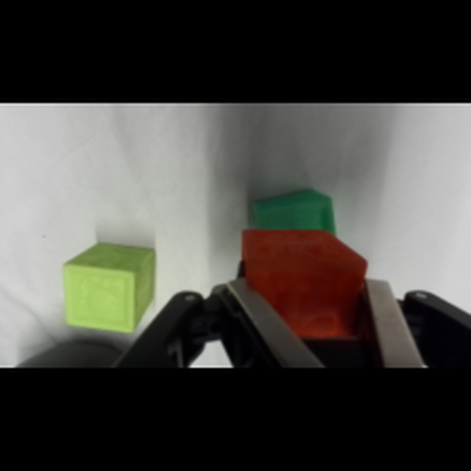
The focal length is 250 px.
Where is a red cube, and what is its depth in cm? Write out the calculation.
Position in the image: (312, 280)
Opposite edges: (249, 282), (361, 286)
Apparent span = sqrt((361 - 249)**2 + (286 - 282)**2) = 112 px
Physical span ~ 5.0 cm
Distance = focal length * physical span / apparent span = 250 * 5.0 / 112 = 11.2 cm
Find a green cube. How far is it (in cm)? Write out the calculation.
Position in the image: (108, 287)
Opposite edges: (109, 244), (109, 329)
Apparent span = 329 - 244 = 85 px
Physical span ~ 7.2 cm
Distance = focal length * physical span / apparent span = 250 * 7.2 / 85 = 21.2 cm
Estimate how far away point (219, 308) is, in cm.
11.1
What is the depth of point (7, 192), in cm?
22.9
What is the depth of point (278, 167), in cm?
21.8
